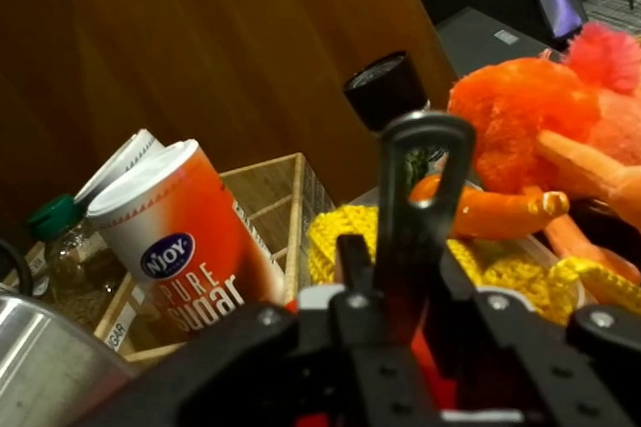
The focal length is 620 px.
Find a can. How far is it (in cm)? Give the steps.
Pixel: (167, 216)
Edge pixels: (136, 281), (242, 210)
Size in the image = √((242 − 136)² + (281 − 210)²) = 128 px
Real size ≈ 7.3 cm
Distance from the camera = focal length × real size ÷ size in the image = 620 × 7.3 ÷ 128 = 35.4 cm
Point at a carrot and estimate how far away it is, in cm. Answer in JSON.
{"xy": [497, 216], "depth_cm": 30.9}
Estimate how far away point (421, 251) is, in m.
0.144
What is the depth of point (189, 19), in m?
0.568
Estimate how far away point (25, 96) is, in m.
0.611
